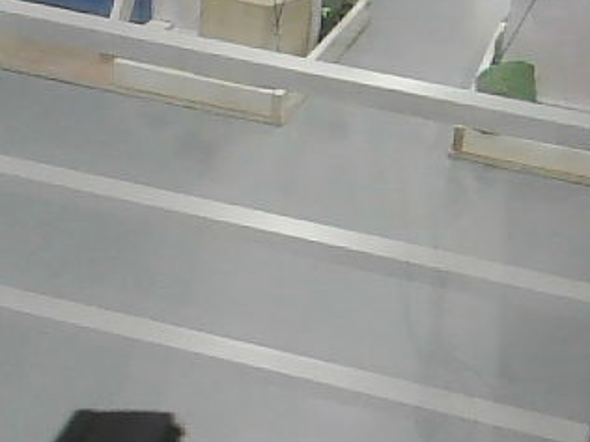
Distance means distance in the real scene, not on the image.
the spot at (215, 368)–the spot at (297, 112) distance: 5.1 in
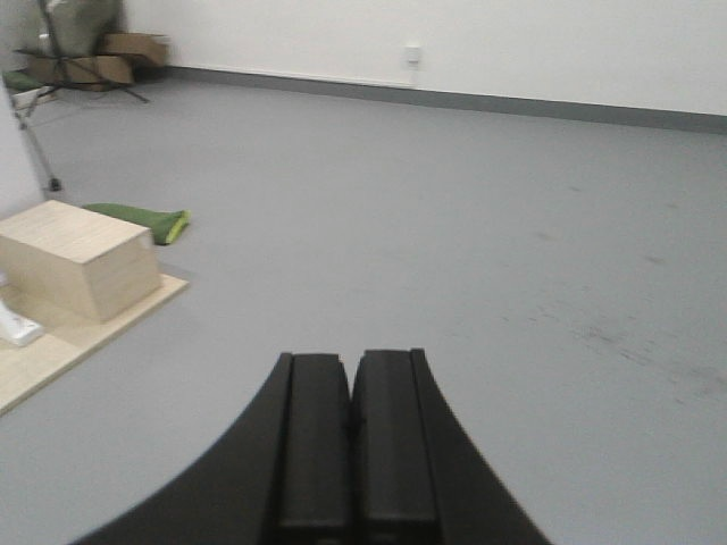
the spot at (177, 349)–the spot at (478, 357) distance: 32.4 in
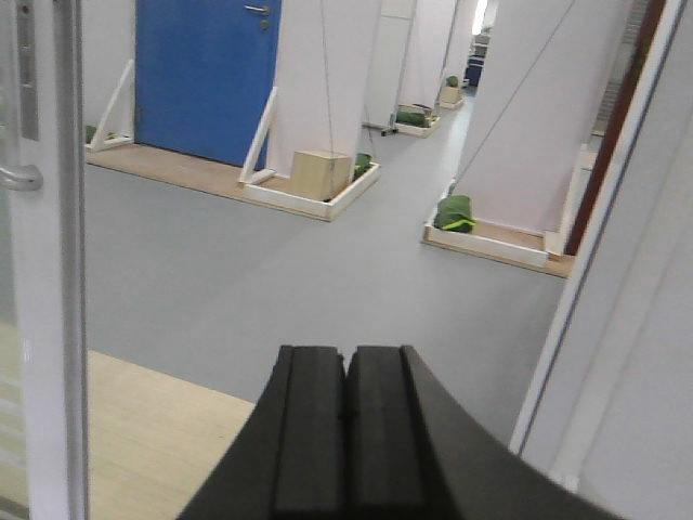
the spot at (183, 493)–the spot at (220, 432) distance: 7.8 in
